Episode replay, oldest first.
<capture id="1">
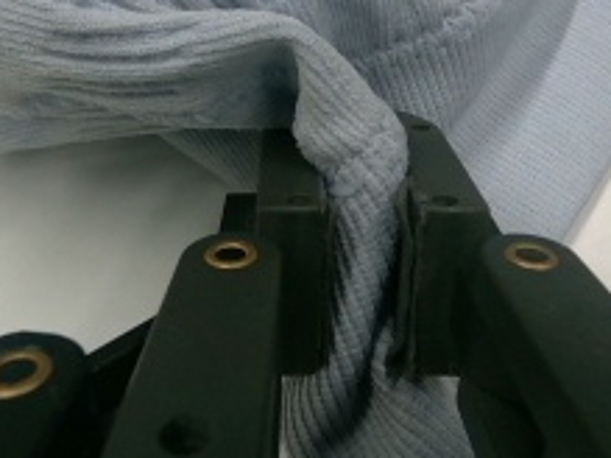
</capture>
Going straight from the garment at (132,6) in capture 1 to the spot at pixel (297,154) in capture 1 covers 1.3 inches.
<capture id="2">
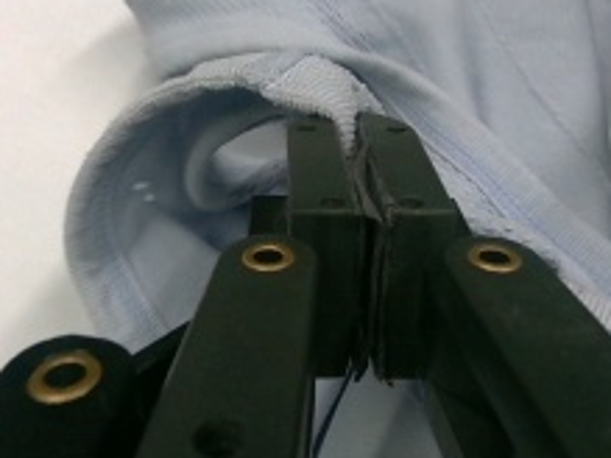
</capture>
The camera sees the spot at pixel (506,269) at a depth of 3.0 inches.
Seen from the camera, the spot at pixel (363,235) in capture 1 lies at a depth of 3.6 inches.
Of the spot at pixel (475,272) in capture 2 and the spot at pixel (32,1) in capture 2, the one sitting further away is the spot at pixel (32,1) in capture 2.
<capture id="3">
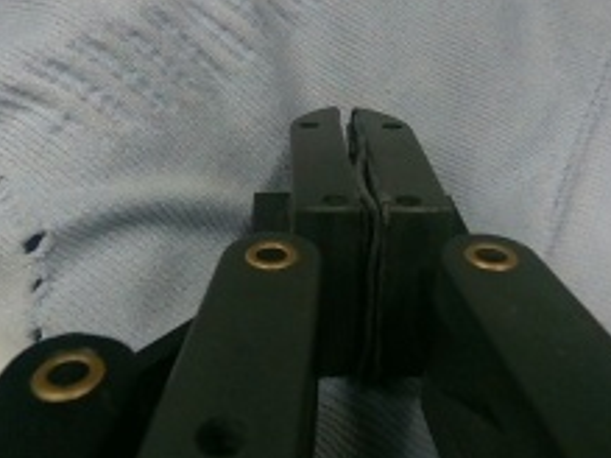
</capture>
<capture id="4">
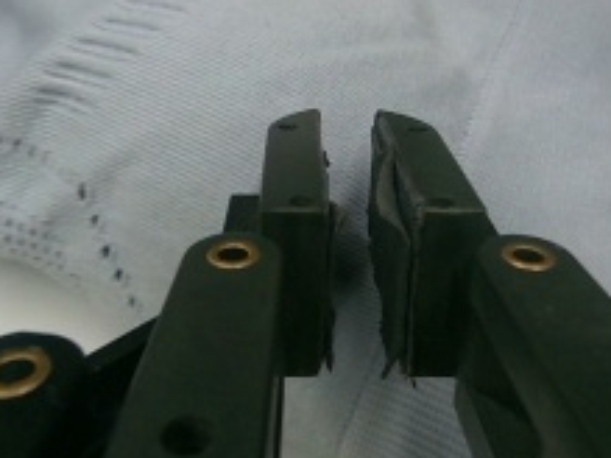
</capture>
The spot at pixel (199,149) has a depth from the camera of 4.8 inches.
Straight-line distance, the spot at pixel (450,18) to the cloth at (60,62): 3.9 inches.
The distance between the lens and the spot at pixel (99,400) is 2.7 inches.
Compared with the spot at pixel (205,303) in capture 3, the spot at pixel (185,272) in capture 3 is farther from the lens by 1.6 inches.
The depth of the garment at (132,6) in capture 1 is 3.6 inches.
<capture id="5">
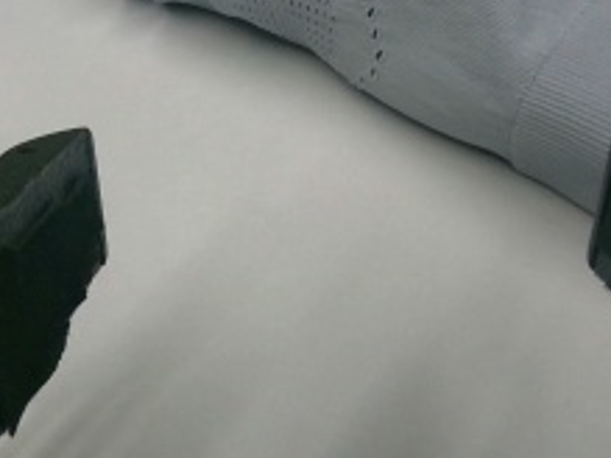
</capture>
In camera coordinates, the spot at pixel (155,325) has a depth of 6.5 inches.
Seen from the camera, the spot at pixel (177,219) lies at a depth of 7.4 inches.
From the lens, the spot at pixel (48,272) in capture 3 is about 4.1 inches away.
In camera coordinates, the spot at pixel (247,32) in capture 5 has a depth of 9.6 inches.
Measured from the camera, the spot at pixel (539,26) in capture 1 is 5.8 inches away.
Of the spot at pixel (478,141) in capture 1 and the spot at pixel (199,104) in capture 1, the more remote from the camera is the spot at pixel (478,141) in capture 1.
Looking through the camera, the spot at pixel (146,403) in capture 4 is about 2.2 inches away.
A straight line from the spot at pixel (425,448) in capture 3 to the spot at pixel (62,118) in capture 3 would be 3.3 inches long.
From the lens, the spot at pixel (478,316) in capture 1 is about 3.0 inches away.
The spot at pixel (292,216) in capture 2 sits 3.3 inches from the camera.
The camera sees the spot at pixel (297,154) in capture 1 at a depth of 3.8 inches.
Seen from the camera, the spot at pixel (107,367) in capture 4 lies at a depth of 2.7 inches.
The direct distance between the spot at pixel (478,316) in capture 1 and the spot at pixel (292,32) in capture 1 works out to 1.9 inches.
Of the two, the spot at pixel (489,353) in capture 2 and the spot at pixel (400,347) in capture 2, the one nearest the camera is the spot at pixel (489,353) in capture 2.
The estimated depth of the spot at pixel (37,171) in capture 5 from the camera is 3.3 inches.
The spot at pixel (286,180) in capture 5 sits 7.6 inches from the camera.
